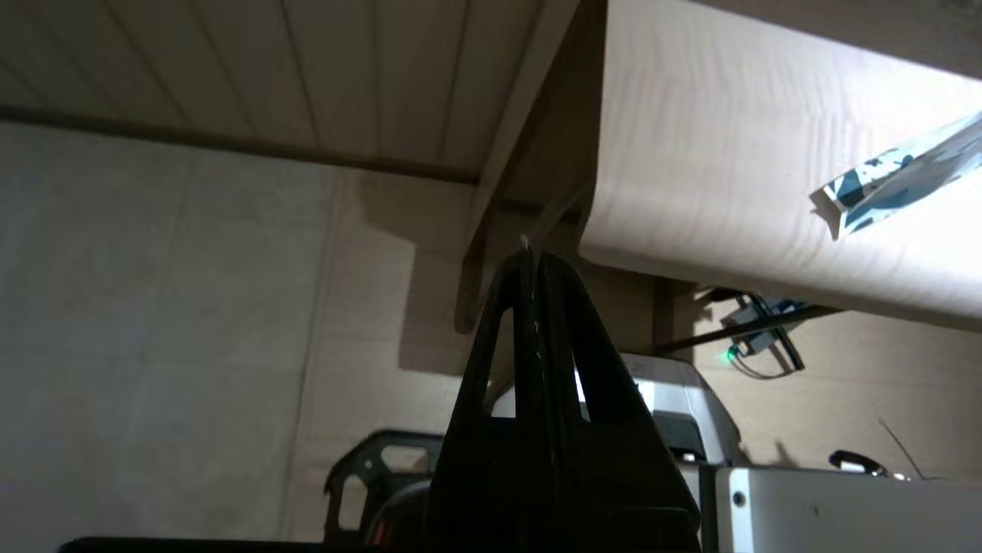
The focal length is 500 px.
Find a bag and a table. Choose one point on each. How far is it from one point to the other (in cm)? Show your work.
Bag: at (897, 180), depth ≈ 36.7 cm
Table: at (714, 161), depth ≈ 34.5 cm
Offset across the image ≈ 14.7 cm
Depth offset = 36.7 − 34.5 = 2.2 cm
Straight-line distance = √(offset across the image² + depth offset²) = √(14.7² + 2.2²) = 14.9 cm
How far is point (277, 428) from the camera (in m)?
0.979
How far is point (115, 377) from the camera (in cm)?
95.7
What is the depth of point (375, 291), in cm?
106.0
